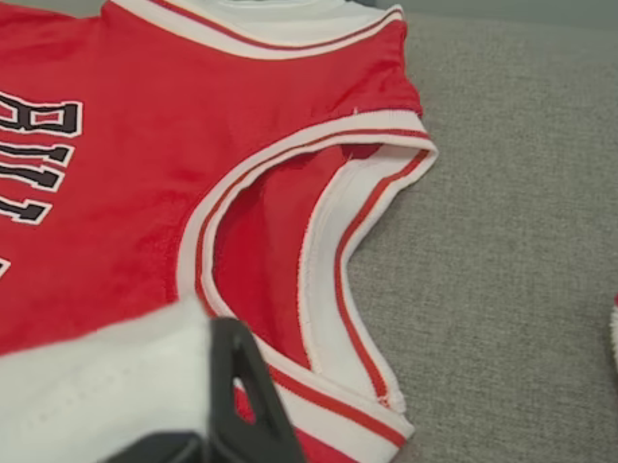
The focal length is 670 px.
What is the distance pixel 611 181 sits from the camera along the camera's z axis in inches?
10.77

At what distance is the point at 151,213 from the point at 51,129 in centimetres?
6.8

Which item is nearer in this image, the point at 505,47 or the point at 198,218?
the point at 198,218

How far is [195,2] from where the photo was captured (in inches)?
12.81

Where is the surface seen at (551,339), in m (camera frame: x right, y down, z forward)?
(0.073, 0.034, 0.218)

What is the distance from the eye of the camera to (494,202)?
0.850ft

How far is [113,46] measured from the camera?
1.026 ft

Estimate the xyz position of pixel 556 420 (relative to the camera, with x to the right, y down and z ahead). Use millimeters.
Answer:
(69, 54, 199)

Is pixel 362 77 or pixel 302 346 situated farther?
pixel 362 77

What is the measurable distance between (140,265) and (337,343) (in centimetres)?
7.1

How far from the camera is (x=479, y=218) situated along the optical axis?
25.3 cm

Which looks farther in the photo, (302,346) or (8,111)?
(8,111)

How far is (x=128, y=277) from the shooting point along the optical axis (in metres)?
0.22

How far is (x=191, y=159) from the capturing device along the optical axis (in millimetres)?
261

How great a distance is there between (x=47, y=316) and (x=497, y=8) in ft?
1.76

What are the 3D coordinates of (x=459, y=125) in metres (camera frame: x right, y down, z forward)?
(0.060, -0.043, 0.294)

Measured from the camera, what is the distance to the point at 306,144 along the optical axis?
0.26 metres

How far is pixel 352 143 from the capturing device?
0.26 meters

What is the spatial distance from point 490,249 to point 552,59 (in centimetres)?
14.0

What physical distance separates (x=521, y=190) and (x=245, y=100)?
11.4 cm

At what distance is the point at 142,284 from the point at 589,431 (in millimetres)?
139
